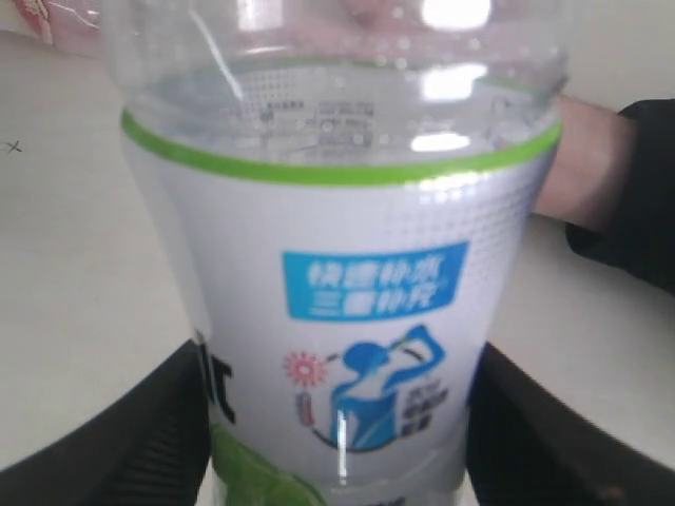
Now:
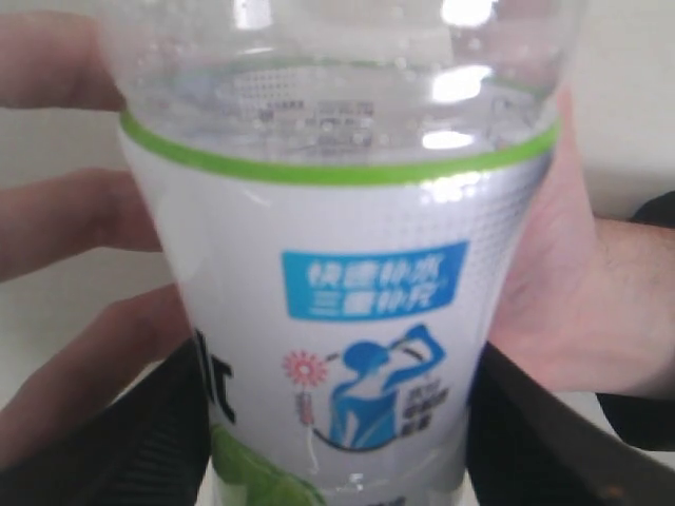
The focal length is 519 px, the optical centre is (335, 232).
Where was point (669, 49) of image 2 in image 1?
[625, 43]
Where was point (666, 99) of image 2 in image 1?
[624, 73]
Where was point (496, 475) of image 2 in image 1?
on the gripper
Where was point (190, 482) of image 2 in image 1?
on the gripper
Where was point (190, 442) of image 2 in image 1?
on the gripper
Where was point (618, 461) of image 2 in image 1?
on the gripper
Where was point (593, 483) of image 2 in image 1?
on the gripper
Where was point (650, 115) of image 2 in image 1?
[614, 81]
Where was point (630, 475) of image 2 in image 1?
on the gripper
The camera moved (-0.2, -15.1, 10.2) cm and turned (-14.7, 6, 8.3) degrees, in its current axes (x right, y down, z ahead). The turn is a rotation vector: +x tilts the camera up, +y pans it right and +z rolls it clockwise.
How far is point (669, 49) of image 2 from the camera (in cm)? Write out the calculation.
Same point in image 1: (625, 43)
Lens distortion: small
Without the rotation = (625, 43) rotated by (14.7, -6, -8.3) degrees = (551, -154)
Parallax in y = -154 - 49 = -203 px
Pixels from centre = -154 - 232 = -386 px
Depth = (focal length · move down - pixels from centre · move ahead) / parallax = (519 · (-15.1) - (-386) · 10.2) / (-203) = (-7836.9 - (-3937.2)) / (-203) = -3899.7 / (-203) = 19.2 cm
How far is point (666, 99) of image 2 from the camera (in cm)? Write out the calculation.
Same point in image 1: (624, 73)
Lens distortion: small
Without the rotation = (624, 73) rotated by (14.7, -6, -8.3) degrees = (551, -117)
Parallax in y = -117 - 99 = -216 px
Pixels from centre = -117 - 232 = -349 px
Depth = (focal length · move down - pixels from centre · move ahead) / parallax = (519 · (-15.1) - (-349) · 10.2) / (-216) = (-7836.9 - (-3559.8)) / (-216) = -4277.1 / (-216) = 19.8 cm
